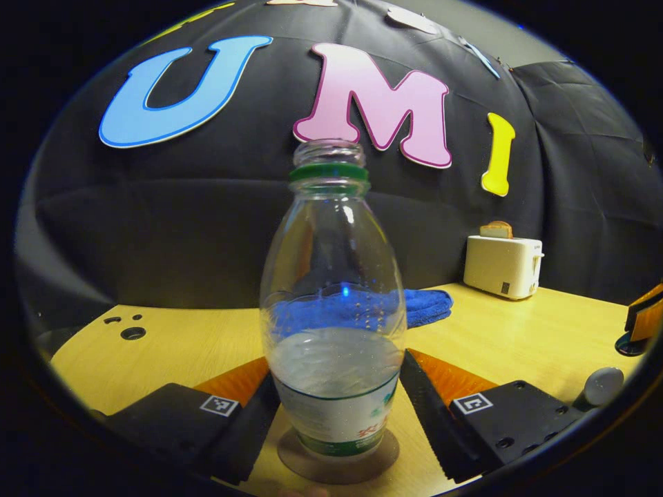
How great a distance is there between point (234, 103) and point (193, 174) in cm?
9.8

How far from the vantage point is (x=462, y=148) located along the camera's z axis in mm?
271

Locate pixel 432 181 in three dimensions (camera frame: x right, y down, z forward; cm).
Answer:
(14.1, -10.8, 27.3)

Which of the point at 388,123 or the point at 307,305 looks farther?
the point at 388,123

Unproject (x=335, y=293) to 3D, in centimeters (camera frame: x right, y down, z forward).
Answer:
(0.2, 1.9, 8.1)

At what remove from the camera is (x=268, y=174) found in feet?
0.69

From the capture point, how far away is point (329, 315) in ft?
0.26

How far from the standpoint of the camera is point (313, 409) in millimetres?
75

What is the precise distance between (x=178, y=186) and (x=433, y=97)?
364 millimetres

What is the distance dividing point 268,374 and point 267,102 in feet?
0.89

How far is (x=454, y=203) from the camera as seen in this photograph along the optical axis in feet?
0.98

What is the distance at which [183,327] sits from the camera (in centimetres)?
19.3

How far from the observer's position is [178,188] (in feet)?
0.60

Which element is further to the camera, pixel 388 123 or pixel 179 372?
pixel 388 123

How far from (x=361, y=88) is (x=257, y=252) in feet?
0.85

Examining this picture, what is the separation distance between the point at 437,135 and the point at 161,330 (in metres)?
0.45

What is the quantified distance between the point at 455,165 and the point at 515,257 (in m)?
0.18

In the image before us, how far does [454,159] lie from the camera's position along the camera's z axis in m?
0.27

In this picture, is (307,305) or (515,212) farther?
(515,212)

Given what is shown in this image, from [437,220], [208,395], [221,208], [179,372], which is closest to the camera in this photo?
[208,395]

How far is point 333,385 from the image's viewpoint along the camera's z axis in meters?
0.07

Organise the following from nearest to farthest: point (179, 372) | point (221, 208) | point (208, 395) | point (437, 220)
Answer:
point (208, 395) < point (179, 372) < point (221, 208) < point (437, 220)

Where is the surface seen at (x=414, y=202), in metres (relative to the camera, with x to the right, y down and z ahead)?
(0.110, -0.070, 0.276)
